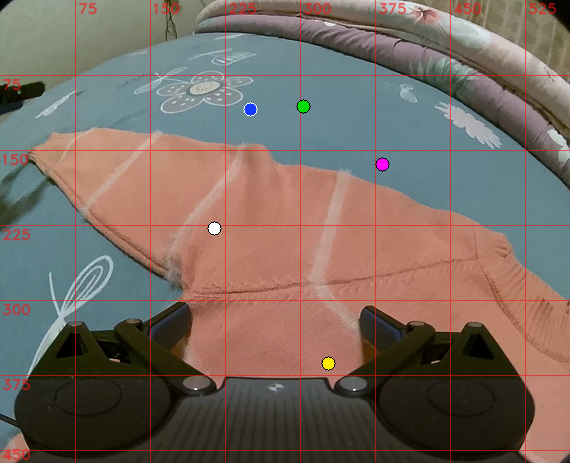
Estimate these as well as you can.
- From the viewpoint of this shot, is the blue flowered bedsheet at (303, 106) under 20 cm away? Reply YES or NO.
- NO.
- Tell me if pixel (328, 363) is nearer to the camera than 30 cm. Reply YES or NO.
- YES.
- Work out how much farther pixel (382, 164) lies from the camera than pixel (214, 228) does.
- 6.7 cm.
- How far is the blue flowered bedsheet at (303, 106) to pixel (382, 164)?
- 14.6 cm.
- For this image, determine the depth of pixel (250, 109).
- 31.3 cm.
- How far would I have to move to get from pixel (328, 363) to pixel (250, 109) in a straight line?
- 30.7 cm.
